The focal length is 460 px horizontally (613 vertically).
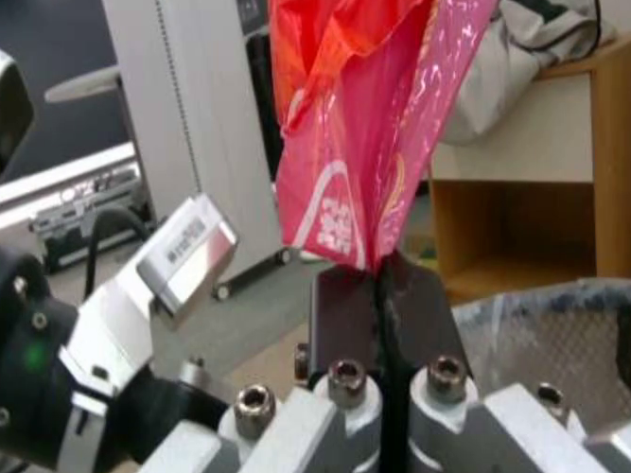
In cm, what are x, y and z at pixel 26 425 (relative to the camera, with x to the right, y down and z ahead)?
(-11.2, 5.5, 17.7)

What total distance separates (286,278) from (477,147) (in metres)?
0.970

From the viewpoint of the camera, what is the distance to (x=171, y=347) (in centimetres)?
153.0

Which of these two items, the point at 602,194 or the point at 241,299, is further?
the point at 241,299

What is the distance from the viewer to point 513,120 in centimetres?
88.8

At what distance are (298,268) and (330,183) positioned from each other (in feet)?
5.648

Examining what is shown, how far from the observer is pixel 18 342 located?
180mm

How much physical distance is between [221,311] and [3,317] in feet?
5.024

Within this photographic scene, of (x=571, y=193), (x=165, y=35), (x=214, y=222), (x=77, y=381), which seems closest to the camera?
(x=77, y=381)

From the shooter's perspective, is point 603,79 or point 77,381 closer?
point 77,381

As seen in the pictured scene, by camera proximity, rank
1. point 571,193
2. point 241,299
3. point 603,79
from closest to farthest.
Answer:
point 603,79
point 571,193
point 241,299

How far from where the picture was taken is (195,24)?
4.951ft

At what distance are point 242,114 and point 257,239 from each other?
0.341 meters

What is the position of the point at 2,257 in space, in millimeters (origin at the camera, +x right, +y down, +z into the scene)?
(-124, 6, 184)

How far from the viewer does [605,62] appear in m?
0.780

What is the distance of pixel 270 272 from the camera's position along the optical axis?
1884 millimetres

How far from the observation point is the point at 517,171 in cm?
90.9

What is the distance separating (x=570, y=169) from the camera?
0.826 metres

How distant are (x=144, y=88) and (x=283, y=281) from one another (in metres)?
0.722

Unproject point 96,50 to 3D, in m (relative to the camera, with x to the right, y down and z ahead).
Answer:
(-2.735, -1.744, 5.881)

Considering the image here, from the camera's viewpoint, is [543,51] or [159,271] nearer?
[159,271]

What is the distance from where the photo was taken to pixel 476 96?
883 mm

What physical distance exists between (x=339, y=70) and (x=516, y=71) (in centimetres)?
82.3
